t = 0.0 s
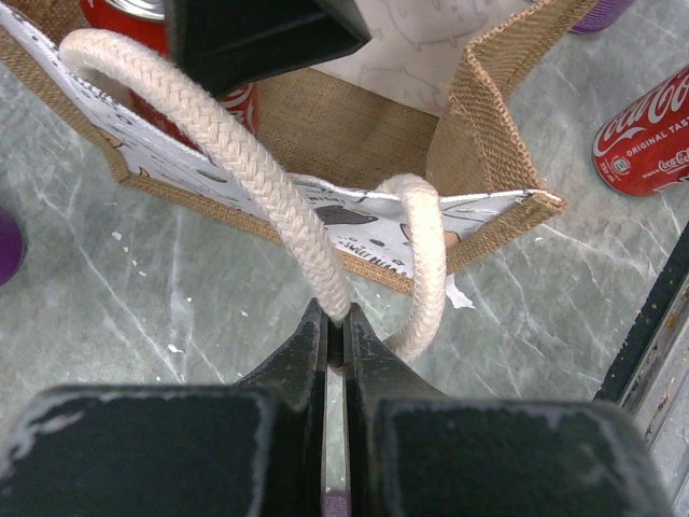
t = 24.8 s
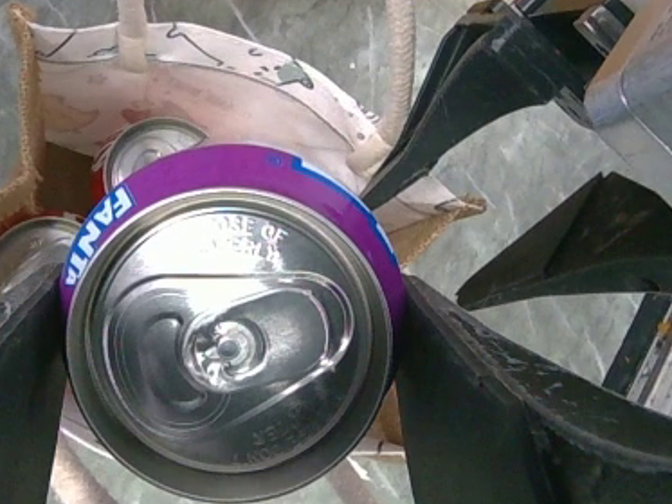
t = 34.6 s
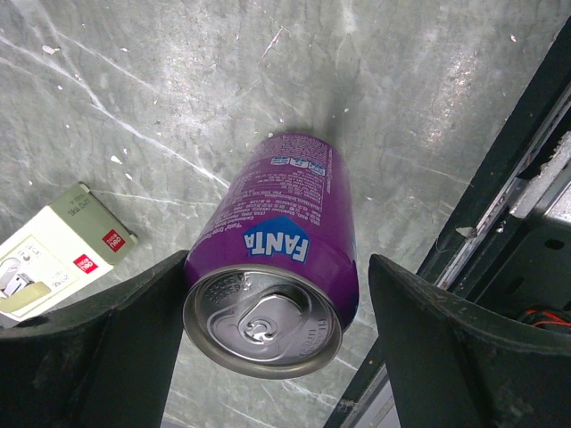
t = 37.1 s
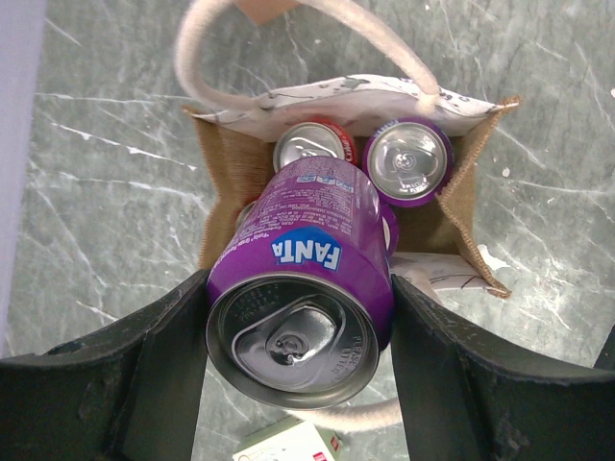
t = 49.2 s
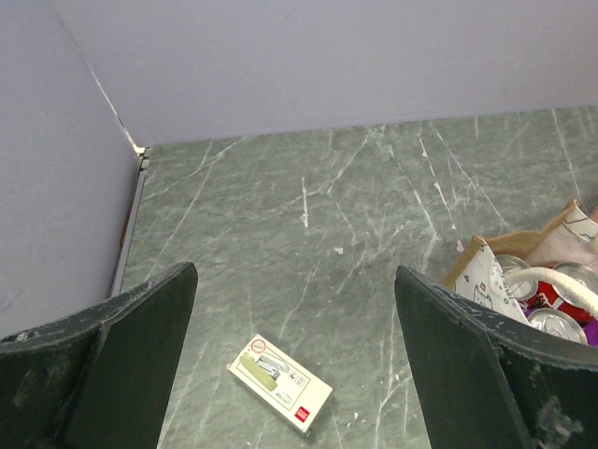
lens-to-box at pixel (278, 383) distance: 0.410 m
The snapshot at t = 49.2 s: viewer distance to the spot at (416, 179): 0.618 m
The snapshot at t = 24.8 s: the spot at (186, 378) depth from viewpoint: 0.118 m
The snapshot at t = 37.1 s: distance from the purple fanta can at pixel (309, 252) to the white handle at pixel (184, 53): 0.114 m
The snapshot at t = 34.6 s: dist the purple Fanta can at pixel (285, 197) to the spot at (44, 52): 0.172 m
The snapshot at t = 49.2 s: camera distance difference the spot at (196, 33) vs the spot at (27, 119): 0.120 m
